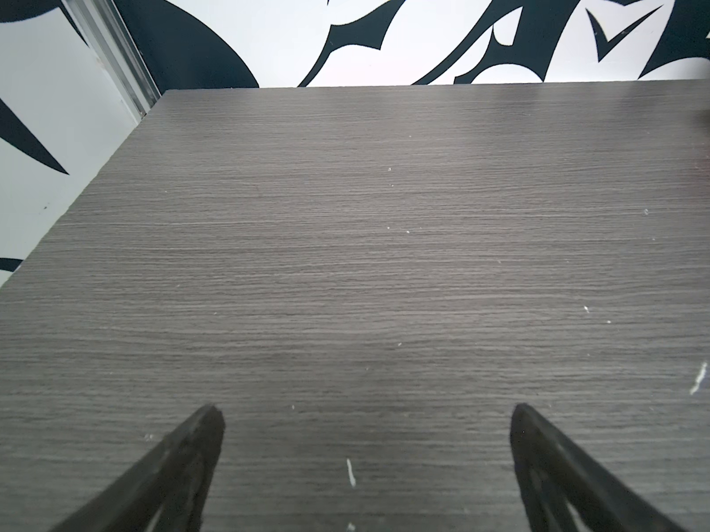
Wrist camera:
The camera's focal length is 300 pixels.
Which is nearer to us in this shot, pixel (556, 464) or pixel (589, 440)? Answer: Should be pixel (556, 464).
What is the distance between the camera and pixel (199, 418)? Answer: Depth: 8.8cm.
Which is at less depth: pixel (701, 199) or pixel (363, 291)? Answer: That would be pixel (363, 291).
Say the depth of pixel (689, 175). Answer: About 24.8cm from the camera.
Q: distance between pixel (701, 199) and pixel (696, 240)? Answer: It's about 5.3cm.
Please report the distance between the lens and pixel (696, 240). Answer: About 20.7cm.
